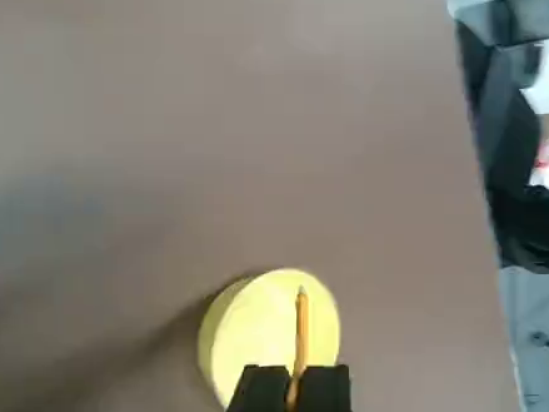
Please tell me the depth of the spot at column 246, row 332 as seen from the camera. 0.394 m
Has the surface at column 269, row 58 got more than 0.6 m of space between it and the camera? no
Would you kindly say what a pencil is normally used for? Writing or drawing
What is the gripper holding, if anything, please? A thin orange pencil-like stick
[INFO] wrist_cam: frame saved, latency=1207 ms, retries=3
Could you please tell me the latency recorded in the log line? 1207 ms
How far does the surface at column 303, row 159 lie from the point of view of this shot? 0.435 m
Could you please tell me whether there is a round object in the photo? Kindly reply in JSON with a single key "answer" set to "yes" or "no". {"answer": "yes"}
